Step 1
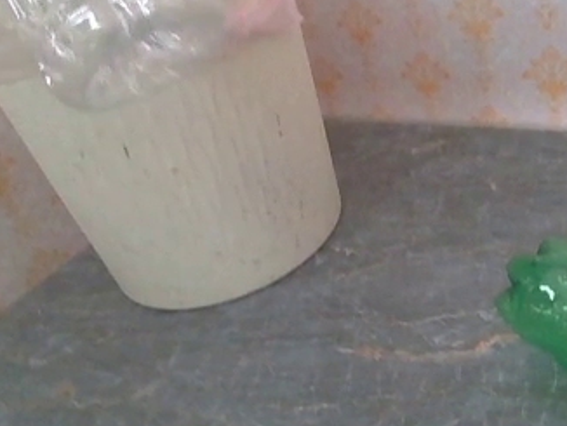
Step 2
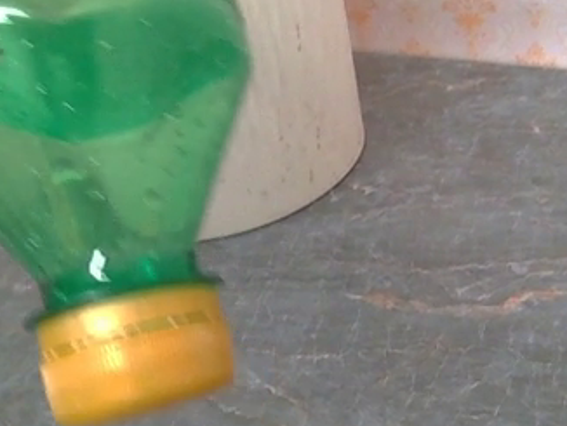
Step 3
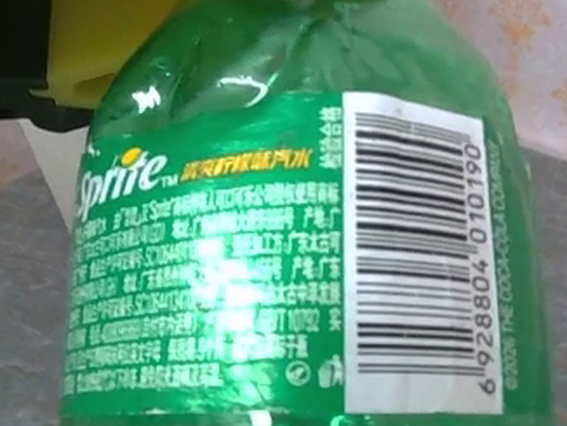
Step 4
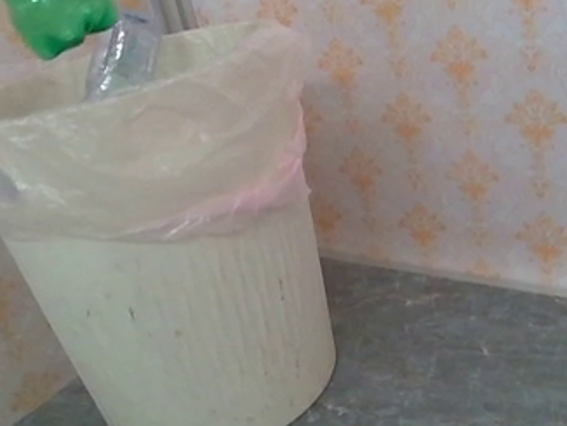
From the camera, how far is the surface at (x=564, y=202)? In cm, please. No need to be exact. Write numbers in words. Sixty-three centimetres
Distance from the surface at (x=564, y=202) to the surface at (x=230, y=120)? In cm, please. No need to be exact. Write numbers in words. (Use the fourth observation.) Thirty-six centimetres
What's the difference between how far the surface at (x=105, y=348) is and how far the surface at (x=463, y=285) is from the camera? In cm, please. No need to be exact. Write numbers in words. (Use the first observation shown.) Eight centimetres
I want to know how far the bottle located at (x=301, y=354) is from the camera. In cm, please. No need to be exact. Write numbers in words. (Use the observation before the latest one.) Seven centimetres
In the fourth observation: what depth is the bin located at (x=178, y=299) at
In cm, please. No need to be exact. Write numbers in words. Forty-eight centimetres
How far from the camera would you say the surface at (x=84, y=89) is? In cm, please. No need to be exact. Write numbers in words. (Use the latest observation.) Sixty-five centimetres
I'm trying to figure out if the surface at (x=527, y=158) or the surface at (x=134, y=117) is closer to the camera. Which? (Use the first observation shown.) The surface at (x=134, y=117)
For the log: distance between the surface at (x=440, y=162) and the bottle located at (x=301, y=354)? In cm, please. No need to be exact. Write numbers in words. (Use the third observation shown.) Three centimetres
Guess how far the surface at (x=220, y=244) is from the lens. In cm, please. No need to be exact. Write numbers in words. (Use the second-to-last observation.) Seven centimetres
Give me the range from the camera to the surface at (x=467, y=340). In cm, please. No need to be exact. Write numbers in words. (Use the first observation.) Forty-three centimetres
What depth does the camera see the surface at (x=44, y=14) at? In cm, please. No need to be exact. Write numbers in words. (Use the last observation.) Thirty-six centimetres
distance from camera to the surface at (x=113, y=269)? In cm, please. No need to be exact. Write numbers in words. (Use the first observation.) Fifty-eight centimetres
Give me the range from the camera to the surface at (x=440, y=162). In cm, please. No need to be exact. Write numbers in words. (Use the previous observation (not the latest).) Eight centimetres
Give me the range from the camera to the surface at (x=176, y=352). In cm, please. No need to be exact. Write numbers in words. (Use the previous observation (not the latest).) Seven centimetres
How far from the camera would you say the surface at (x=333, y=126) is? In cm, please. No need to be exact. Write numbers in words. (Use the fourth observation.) Seventy-eight centimetres
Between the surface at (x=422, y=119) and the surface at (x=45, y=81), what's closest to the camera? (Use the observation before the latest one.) The surface at (x=422, y=119)
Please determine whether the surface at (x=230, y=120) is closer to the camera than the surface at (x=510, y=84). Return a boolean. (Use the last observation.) True
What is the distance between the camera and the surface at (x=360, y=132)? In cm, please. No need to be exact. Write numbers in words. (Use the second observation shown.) Fifty-five centimetres
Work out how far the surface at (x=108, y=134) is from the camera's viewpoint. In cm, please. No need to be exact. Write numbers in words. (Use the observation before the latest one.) Nine centimetres
